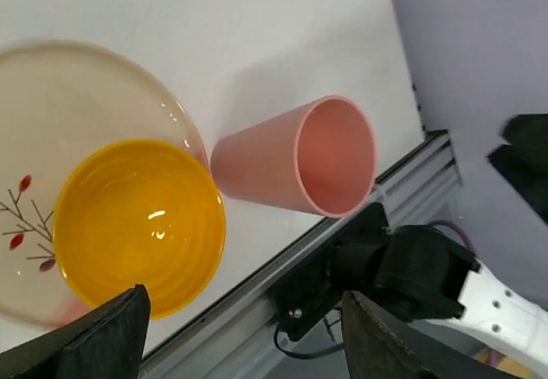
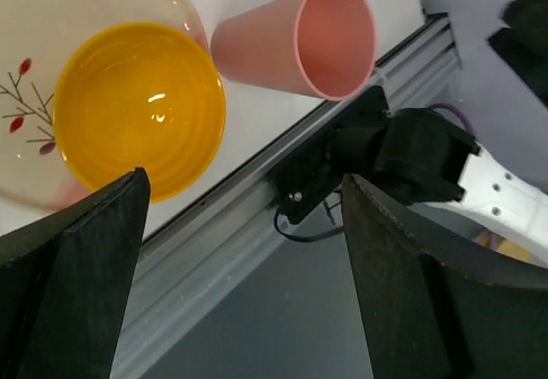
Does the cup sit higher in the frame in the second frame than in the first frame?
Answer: yes
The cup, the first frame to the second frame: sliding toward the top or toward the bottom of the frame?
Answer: toward the top
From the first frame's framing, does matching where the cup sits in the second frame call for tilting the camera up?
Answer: no
